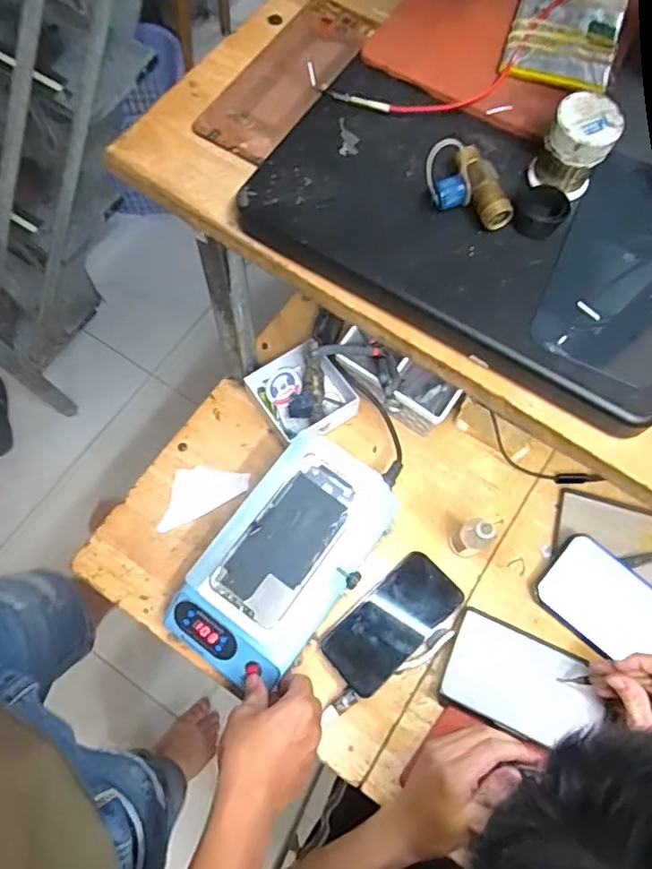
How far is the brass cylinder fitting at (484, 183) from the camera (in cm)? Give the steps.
Edge pixels: (463, 146), (502, 228)
Actual size ≈ 4.9 cm
Apparent size = √((502 − 463)² + (228 − 146)²) = 91 px
Focal length ≈ 580 px
Depth = focal length × actual size ÷ apparent size = 580 × 4.9 ÷ 91 = 31.2 cm
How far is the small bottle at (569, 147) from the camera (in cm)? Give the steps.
Edge pixels: (605, 95), (560, 191)
Actual size ≈ 5.7 cm
Apparent size = √((605 − 560)² + (191 − 95)²) = 106 px
Depth = focal length × actual size ÷ apparent size = 580 × 5.7 ÷ 106 = 31.2 cm
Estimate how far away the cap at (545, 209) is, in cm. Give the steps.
Edge pixels: (513, 207), (571, 207)
Actual size ≈ 3.2 cm
Apparent size = 571 − 513 = 58 px
Depth = focal length × actual size ÷ apparent size = 580 × 3.2 ÷ 58 = 32.0 cm
